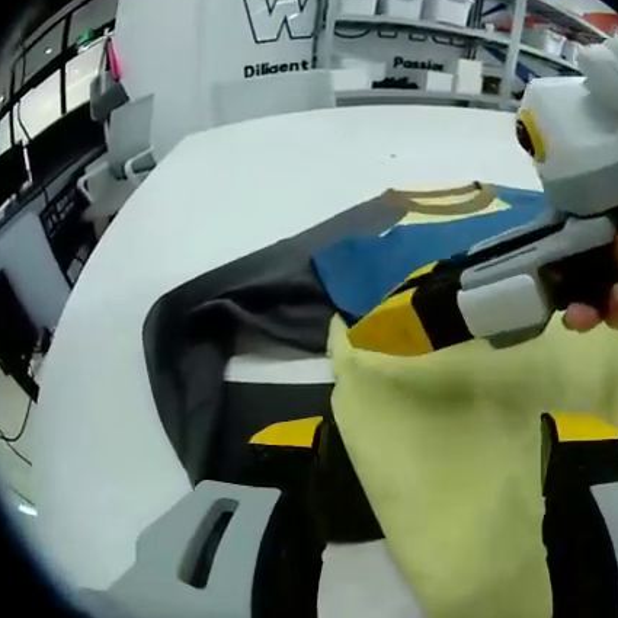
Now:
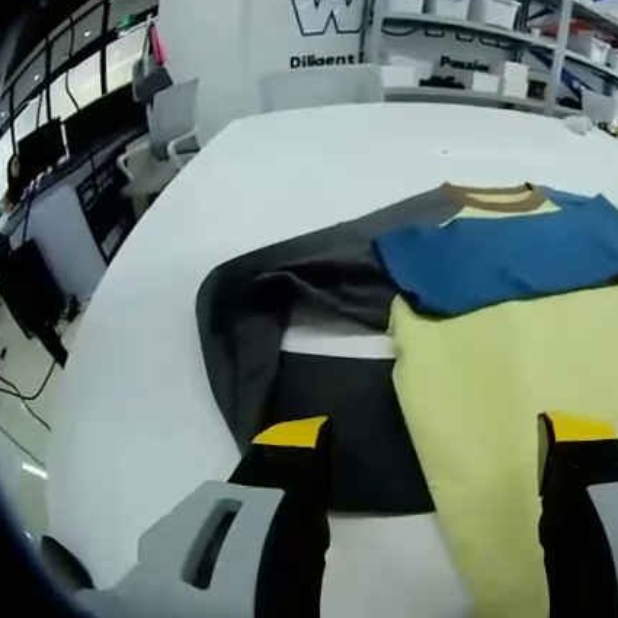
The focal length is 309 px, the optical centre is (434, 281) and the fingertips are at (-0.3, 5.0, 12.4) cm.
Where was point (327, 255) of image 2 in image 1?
[267, 277]
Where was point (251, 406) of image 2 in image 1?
[199, 440]
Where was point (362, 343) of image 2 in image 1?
[302, 368]
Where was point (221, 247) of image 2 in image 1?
[167, 275]
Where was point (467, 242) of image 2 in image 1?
[408, 250]
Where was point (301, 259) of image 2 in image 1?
[241, 283]
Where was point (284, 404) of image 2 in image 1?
[230, 435]
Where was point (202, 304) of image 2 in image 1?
[148, 338]
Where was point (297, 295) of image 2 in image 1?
[236, 323]
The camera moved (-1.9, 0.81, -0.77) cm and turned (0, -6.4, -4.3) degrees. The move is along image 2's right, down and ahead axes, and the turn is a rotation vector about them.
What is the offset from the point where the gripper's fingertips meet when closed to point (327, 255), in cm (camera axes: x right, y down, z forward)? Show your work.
Same point in image 1: (267, 277)
Lens distortion: too large to triangulate
Estimated depth ≈ 21.8 cm
Right of the camera ≈ -7.8 cm
Down from the camera ≈ -1.9 cm
Offset = (right, down, depth) - fingertips = (-7.8, -1.9, 21.8) - (-0.3, 5.0, 12.4) = (-7.5, -6.9, 9.4) cm
Is that point where the fingertips would close? no
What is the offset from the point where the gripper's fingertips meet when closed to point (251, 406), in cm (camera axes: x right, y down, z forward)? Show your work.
Same point in image 1: (199, 440)
Lens distortion: too large to triangulate
Estimated depth ≈ 12.9 cm
Right of the camera ≈ -9.4 cm
Down from the camera ≈ 6.5 cm
Offset = (right, down, depth) - fingertips = (-9.4, 6.5, 12.9) - (-0.3, 5.0, 12.4) = (-9.1, 1.5, 0.5) cm
Is that point where the fingertips would close? no
